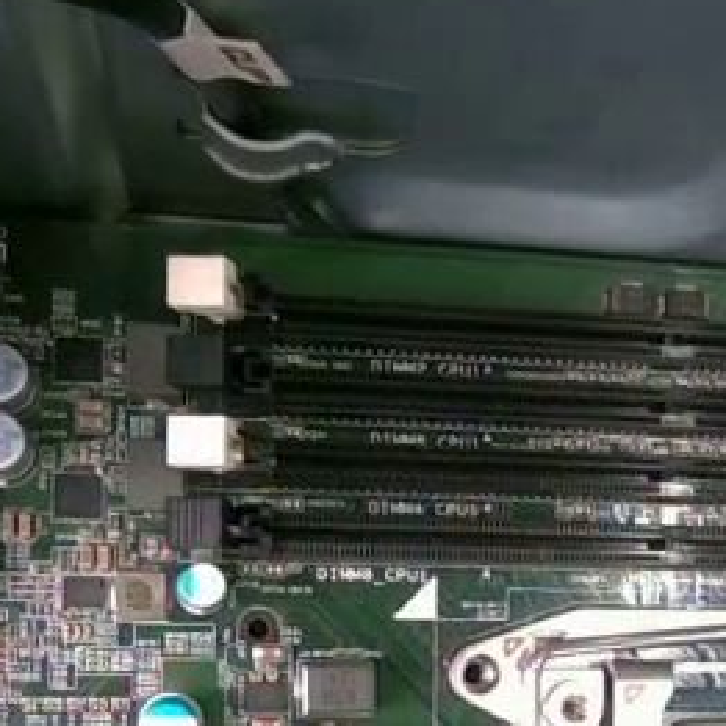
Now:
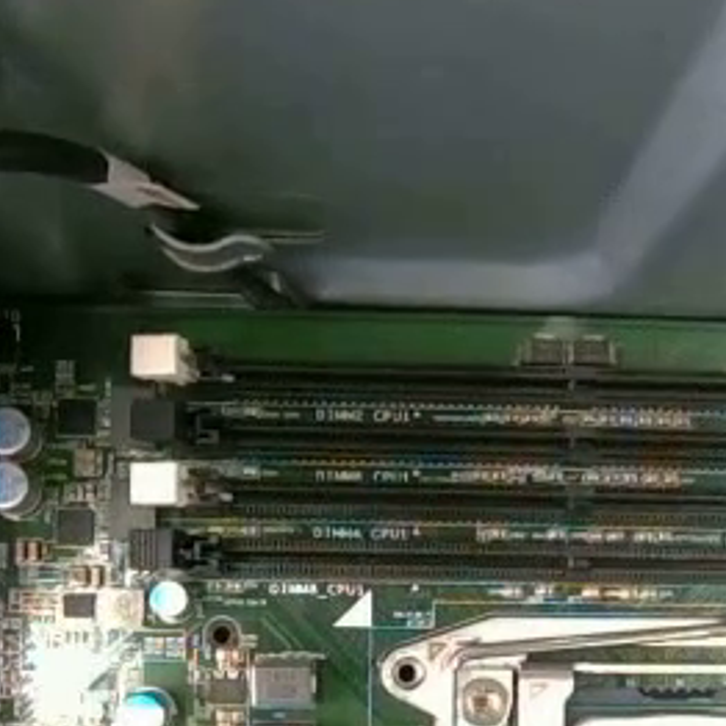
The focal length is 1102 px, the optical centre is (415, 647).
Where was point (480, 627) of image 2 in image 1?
[562, 620]
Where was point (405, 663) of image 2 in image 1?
[475, 662]
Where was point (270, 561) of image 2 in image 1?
[317, 540]
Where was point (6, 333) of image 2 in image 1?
out of view
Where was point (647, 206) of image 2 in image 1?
out of view
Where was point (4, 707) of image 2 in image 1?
out of view
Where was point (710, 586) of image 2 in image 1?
out of view
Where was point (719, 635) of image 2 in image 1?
out of view
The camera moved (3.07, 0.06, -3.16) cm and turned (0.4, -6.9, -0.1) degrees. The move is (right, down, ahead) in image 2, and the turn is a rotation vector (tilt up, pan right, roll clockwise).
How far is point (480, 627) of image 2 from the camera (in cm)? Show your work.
In image 1: (562, 620)
Lens distortion: small
With the camera's turn undone = (562, 620) rotated by (-0.4, 6.9, 0.1) degrees = (700, 628)
Disparity in x = 700 - 480 = 220 px
Pixels from centre = 700 - 415 = 285 px
Depth = (focal length × move right - pixels from centre × move ahead) / disparity = (1102 × 3.07 - 285 × (-3.16)) / 220 = (3383.14 - (-900.6)) / 220 = 4283.74 / 220 = 19.5 cm
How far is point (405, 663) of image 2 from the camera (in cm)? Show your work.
In image 1: (475, 662)
Lens distortion: small
With the camera's turn undone = (475, 662) rotated by (-0.4, 6.9, 0.1) degrees = (610, 670)
Disparity in x = 610 - 405 = 205 px
Pixels from centre = 610 - 415 = 195 px
Depth = (focal length × move right - pixels from centre × move ahead) / disparity = (1102 × 3.07 - 195 × (-3.16)) / 205 = (3383.14 - (-616.2)) / 205 = 3999.34 / 205 = 19.5 cm
